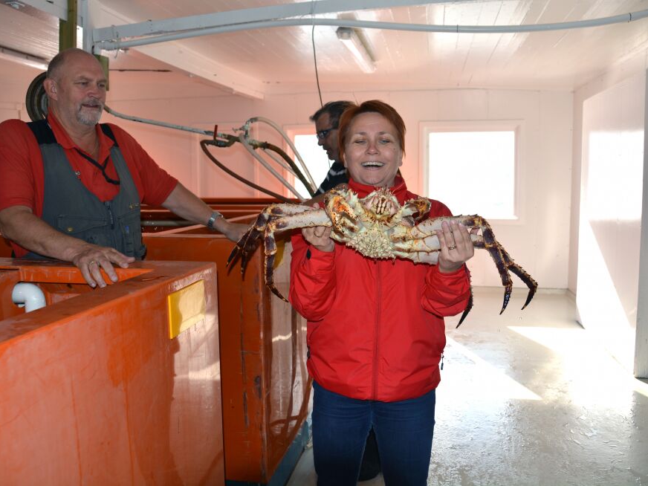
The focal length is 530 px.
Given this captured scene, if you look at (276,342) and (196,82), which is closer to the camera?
(276,342)

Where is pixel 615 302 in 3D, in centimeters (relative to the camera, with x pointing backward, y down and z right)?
(-502, 56, 276)

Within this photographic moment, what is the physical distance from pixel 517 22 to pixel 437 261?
380cm

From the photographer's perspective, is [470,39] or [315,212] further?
[470,39]

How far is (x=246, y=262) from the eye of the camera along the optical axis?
2.40 m

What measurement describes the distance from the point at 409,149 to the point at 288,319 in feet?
19.5

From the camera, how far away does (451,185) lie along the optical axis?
9685mm

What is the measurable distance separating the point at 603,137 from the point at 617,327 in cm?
190

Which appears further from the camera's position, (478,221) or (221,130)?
(221,130)

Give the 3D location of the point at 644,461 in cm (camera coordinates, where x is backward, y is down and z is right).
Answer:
(-324, 134, 196)

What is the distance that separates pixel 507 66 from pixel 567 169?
229cm

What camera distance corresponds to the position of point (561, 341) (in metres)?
5.67

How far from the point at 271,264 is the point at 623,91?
165 inches

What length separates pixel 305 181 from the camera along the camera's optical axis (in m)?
4.26

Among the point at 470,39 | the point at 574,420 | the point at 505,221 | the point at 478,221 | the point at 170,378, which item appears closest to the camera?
the point at 170,378

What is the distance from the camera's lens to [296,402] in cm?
325

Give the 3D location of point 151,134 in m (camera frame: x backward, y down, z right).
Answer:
(-9.37, -1.92, -3.03)

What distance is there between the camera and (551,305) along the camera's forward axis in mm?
7342

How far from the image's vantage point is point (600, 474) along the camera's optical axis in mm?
3083

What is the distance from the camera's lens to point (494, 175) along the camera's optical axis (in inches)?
373

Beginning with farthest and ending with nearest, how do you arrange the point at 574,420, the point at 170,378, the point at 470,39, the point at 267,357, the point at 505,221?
1. the point at 505,221
2. the point at 470,39
3. the point at 574,420
4. the point at 267,357
5. the point at 170,378

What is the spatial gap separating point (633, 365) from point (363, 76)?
16.7ft

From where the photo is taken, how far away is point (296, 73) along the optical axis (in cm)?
762
